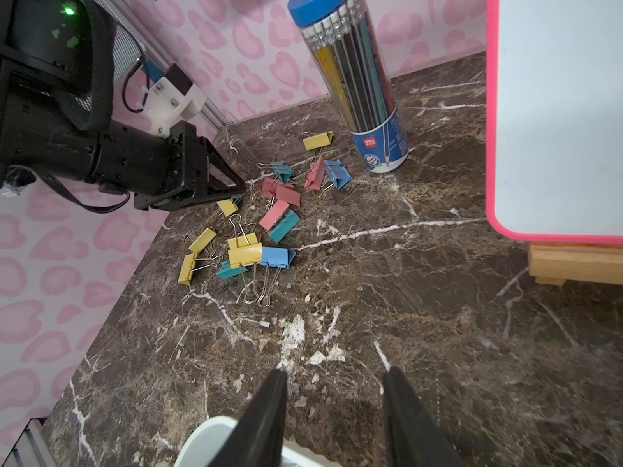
Depth estimate for the wooden easel at (x=606, y=267), please. (Unit: meters) Return JSON.
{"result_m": 0.151}

Does the camera see point (x=240, y=337) at a greater distance than point (x=80, y=347)? Return JSON.
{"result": false}

Let me know how far beyond point (x=540, y=216) point (x=393, y=243) sits along the viewing direction. (Unit: meters) Return JSON.
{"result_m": 0.130}

From this vantage point, how far off is point (x=127, y=357) (meters)? Return JSON.
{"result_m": 0.468}

